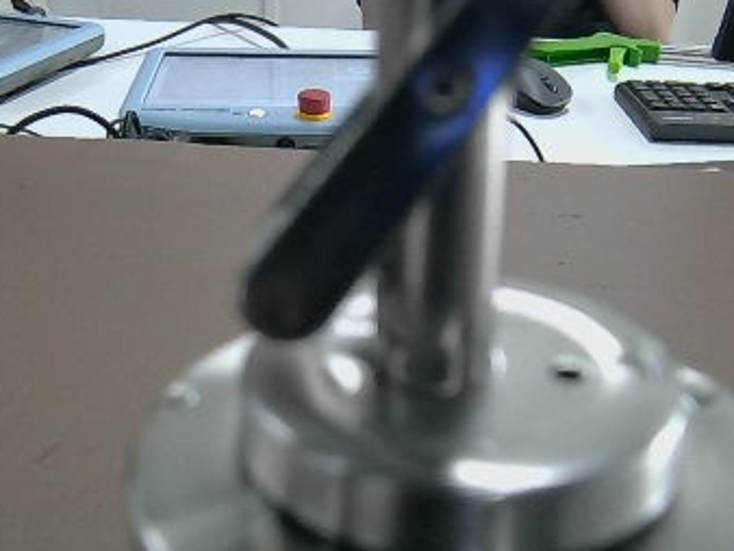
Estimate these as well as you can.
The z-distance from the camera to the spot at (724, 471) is 150 millimetres.
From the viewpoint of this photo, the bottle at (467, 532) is 121 millimetres away.
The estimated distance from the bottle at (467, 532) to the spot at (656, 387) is 38 millimetres.
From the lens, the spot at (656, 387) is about 141 millimetres away.
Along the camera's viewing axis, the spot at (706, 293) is 488 millimetres out.
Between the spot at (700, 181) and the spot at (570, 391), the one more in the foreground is the spot at (570, 391).
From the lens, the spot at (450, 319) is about 135 millimetres away.
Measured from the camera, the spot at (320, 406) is 134 millimetres away.
